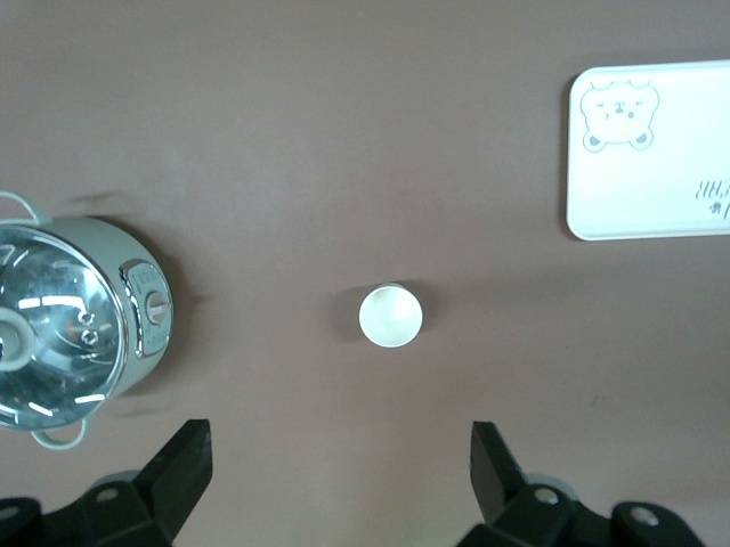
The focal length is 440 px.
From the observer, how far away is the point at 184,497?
0.131m

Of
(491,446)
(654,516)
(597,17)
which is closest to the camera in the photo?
(654,516)

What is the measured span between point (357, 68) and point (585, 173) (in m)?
0.334

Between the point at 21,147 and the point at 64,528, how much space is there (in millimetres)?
676

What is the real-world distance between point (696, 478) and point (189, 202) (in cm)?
85.2

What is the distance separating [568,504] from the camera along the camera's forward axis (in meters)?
0.102

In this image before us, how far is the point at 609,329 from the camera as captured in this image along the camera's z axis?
0.631 m

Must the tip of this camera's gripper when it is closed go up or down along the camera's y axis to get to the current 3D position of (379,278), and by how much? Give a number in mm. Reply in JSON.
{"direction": "up", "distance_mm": 62}

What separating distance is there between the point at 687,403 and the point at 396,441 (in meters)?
0.435

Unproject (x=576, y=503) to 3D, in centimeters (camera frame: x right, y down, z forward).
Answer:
(5.0, 5.4, 10.5)

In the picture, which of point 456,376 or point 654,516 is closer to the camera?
point 654,516

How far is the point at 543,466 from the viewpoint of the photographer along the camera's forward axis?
2.190 feet

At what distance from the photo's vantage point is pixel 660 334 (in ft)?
2.072

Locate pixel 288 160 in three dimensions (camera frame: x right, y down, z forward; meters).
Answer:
(-0.108, -0.159, 0.594)

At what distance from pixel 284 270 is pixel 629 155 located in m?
0.492

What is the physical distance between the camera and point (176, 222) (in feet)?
1.999

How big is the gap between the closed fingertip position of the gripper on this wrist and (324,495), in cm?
58.4

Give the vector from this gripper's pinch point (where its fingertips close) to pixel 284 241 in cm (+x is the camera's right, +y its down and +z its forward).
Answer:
(-10.6, -11.4, 44.8)

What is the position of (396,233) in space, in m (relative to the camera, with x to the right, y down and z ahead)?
(0.038, -0.063, 0.610)

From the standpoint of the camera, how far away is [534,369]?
642 mm

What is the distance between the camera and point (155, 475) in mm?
116

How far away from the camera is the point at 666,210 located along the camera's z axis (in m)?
0.599

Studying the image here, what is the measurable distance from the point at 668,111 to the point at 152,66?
2.238 ft

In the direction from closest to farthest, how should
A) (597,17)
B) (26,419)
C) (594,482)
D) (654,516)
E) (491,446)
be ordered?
(654,516)
(491,446)
(26,419)
(597,17)
(594,482)

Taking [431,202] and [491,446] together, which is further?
[431,202]

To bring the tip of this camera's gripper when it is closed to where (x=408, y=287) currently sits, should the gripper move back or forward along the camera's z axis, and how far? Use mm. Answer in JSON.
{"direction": "forward", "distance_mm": 458}
